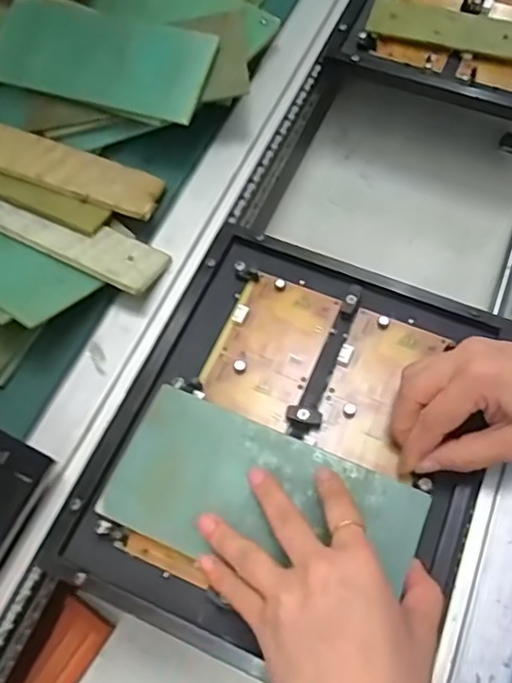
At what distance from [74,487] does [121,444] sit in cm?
3.8

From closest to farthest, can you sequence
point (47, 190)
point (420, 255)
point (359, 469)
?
1. point (359, 469)
2. point (47, 190)
3. point (420, 255)

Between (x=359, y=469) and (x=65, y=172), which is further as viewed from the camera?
(x=65, y=172)

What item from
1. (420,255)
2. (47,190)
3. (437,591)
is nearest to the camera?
(437,591)

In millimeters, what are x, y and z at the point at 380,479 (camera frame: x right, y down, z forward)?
(79, 86, 385)

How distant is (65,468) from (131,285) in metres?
0.128

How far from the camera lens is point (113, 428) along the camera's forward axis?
0.415 metres

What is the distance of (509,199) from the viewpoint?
58.5cm

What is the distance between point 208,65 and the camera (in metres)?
0.463

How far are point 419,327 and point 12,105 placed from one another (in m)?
0.371

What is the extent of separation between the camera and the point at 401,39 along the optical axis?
534 millimetres

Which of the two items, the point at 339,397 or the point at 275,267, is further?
the point at 275,267

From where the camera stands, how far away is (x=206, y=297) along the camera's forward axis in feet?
1.482

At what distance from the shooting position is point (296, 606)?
0.297 m

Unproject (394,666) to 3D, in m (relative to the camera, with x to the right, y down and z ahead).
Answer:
(0.062, 0.144, 0.279)

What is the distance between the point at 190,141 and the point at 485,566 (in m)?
0.386

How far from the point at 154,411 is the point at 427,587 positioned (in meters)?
0.197

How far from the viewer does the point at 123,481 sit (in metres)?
0.392

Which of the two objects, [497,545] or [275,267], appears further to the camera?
[275,267]

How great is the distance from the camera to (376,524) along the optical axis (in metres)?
0.378

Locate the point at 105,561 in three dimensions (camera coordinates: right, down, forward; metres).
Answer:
(-0.090, 0.132, 0.384)

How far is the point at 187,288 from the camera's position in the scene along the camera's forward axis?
45.2 cm

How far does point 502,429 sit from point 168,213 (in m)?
0.299
